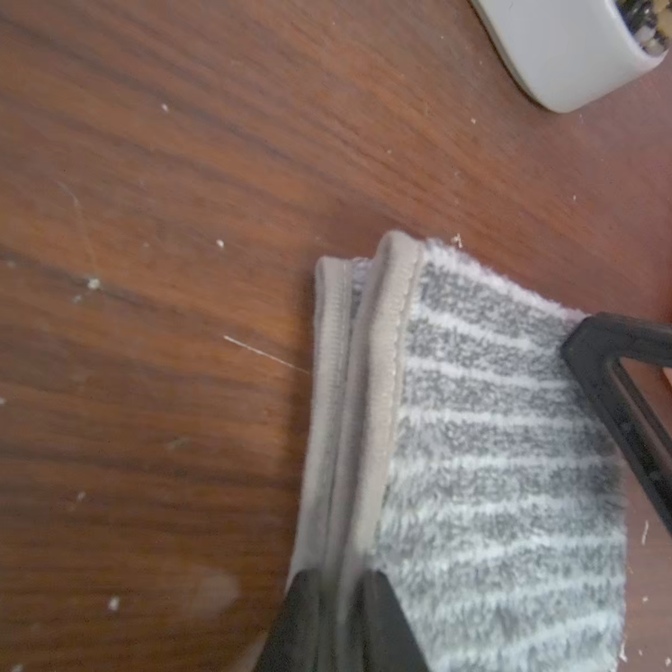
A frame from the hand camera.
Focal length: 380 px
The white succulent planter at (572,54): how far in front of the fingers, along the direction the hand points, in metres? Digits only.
0.116

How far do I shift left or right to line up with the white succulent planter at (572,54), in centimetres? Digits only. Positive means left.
-9.0

